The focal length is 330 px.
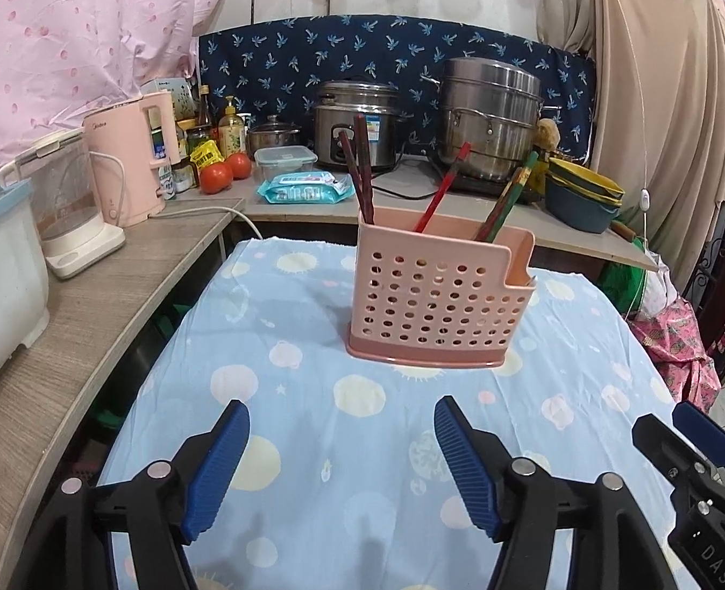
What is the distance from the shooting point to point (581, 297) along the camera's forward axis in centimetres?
50.0

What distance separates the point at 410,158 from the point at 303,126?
1.320 ft

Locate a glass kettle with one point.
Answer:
(69,206)

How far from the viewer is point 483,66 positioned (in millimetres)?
622

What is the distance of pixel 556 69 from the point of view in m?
0.824

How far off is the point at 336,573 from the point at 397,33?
1265 mm

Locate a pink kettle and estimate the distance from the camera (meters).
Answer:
(134, 159), 0.464 meters

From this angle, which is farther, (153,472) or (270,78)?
(270,78)

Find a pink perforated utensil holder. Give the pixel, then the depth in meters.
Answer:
(436,303), 0.307 meters

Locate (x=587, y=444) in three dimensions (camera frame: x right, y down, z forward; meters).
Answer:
(0.241, 0.151, 0.262)

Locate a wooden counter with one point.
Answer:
(86, 315)

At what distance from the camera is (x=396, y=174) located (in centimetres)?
90.7

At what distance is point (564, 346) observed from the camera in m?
0.389

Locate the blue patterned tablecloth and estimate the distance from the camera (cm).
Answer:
(339, 449), 25.6 cm

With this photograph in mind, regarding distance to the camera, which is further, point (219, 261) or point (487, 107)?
point (487, 107)

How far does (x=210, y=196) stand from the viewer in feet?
2.337

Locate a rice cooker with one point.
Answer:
[354, 125]

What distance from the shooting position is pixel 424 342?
0.334 metres

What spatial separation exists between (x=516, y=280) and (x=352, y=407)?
22.3 cm

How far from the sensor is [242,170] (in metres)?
0.799

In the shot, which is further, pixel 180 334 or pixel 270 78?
pixel 270 78

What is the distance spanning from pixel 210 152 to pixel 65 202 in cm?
55.4

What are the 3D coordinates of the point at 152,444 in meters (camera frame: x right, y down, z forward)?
(-0.186, 0.132, 0.229)
